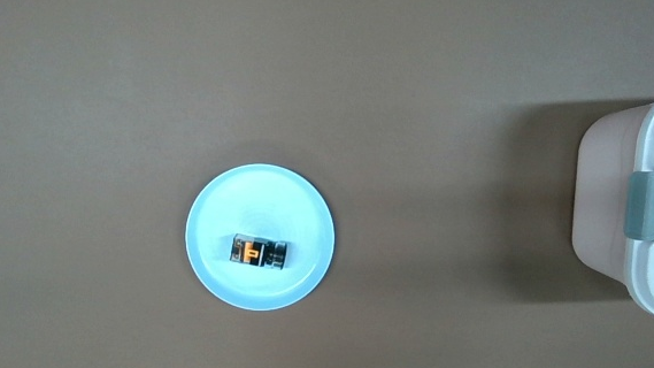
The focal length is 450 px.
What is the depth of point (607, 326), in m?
0.601
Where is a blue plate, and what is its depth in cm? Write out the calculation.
Position in the image: (264, 201)
Edges: (185, 237), (333, 237)
Apparent size = 333 - 185 = 148 px
Real size ≈ 18.7 cm
Depth = focal length × real size / apparent size = 450 × 18.7 / 148 = 56.9 cm
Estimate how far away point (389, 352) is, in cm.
60.6
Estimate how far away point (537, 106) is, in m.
0.547
